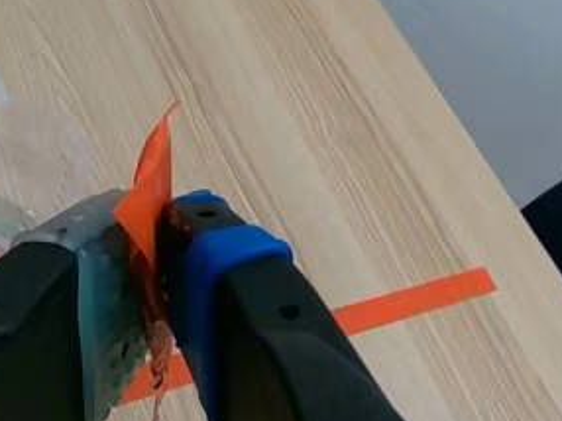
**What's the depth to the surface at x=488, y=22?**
About 104.0 centimetres

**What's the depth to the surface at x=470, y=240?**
About 58.3 centimetres

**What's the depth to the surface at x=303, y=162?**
About 57.1 centimetres

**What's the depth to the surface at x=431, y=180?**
About 60.4 centimetres

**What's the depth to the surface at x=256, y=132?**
About 57.2 centimetres

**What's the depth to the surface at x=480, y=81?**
About 111.9 centimetres

